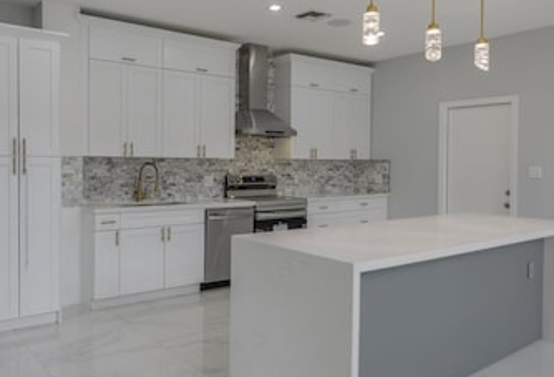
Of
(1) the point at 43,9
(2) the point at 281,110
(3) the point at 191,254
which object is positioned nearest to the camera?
(1) the point at 43,9

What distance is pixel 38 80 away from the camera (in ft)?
12.3

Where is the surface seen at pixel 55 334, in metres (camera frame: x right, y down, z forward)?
(-1.68, 1.10, 3.72)

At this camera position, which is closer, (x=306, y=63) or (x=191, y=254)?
(x=191, y=254)

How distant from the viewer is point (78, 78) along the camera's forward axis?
14.0 ft

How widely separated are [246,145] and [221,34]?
1.37m

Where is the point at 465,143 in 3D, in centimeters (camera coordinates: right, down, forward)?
(216, -53, 584)

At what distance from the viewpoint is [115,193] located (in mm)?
4913

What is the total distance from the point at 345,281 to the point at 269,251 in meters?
0.52

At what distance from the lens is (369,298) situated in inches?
96.9

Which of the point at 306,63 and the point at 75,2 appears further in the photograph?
the point at 306,63

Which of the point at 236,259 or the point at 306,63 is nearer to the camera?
the point at 236,259

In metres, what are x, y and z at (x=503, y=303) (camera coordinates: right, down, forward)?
(1.49, 0.75, 3.43)

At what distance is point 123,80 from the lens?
4561 mm

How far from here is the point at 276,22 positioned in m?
4.84

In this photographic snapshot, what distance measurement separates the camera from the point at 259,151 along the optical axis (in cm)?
613

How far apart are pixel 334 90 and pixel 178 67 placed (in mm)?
2250

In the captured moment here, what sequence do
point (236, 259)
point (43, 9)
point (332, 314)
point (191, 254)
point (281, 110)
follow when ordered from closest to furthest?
point (332, 314), point (236, 259), point (43, 9), point (191, 254), point (281, 110)

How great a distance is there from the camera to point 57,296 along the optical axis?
396 centimetres

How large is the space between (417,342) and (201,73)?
349 cm

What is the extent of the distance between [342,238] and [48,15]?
10.5 ft

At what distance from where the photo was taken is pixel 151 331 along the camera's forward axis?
12.5 feet

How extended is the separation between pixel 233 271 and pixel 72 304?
2.26 meters
